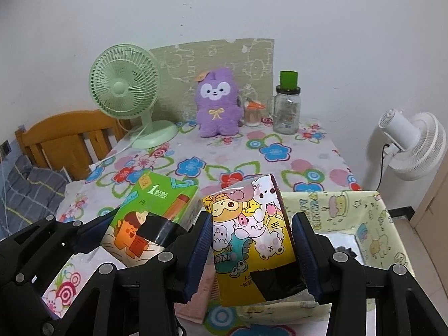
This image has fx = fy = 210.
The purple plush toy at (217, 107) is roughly 13 centimeters across.
